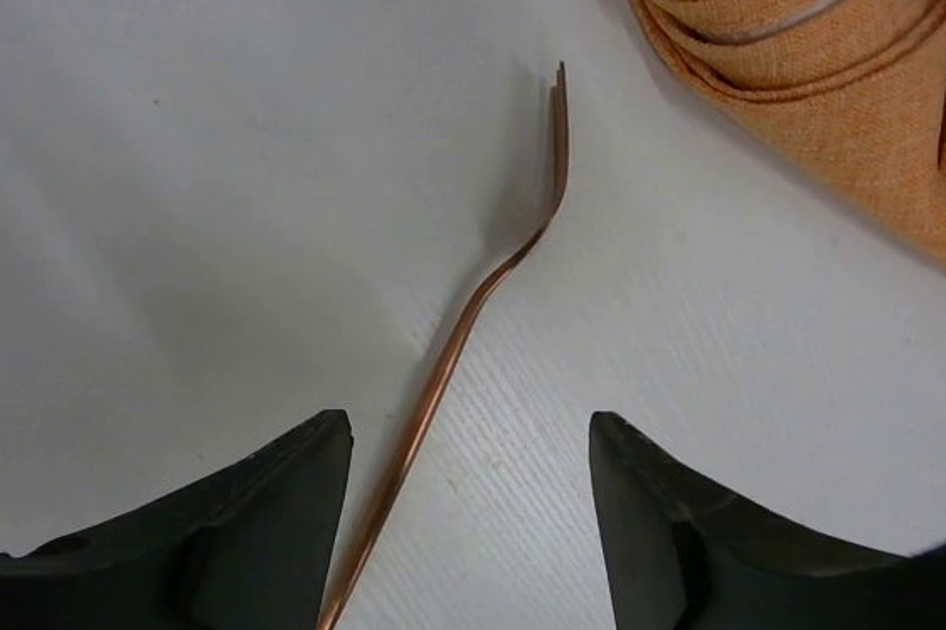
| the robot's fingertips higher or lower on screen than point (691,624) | higher |
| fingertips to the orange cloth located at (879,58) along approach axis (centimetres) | 13.3 |
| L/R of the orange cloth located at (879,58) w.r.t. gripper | right |
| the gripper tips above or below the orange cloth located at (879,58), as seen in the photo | below |
